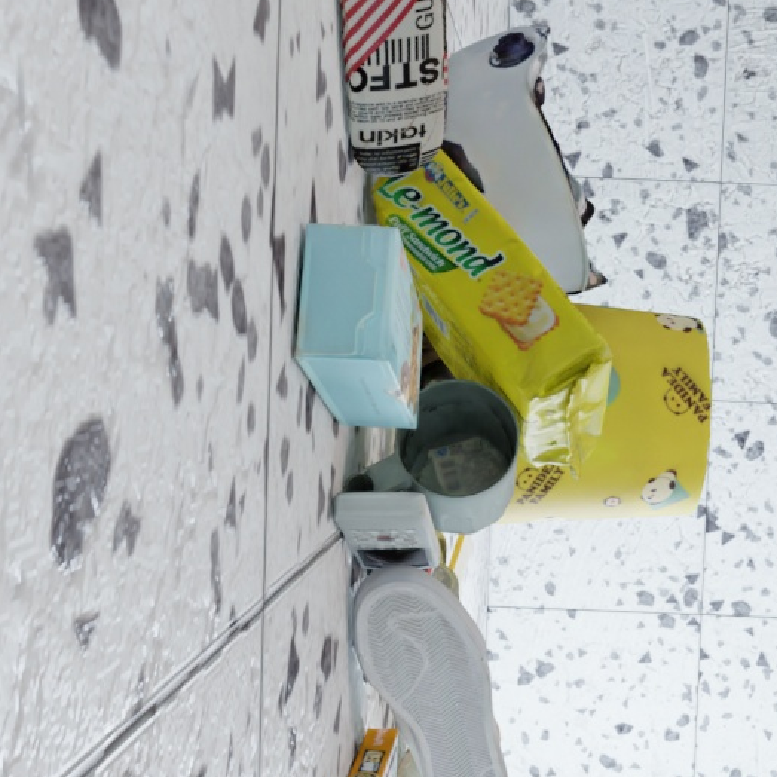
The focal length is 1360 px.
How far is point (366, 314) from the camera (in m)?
0.756
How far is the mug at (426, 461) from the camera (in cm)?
94.2
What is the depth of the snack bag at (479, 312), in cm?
96.5
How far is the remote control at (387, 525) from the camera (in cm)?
91.0
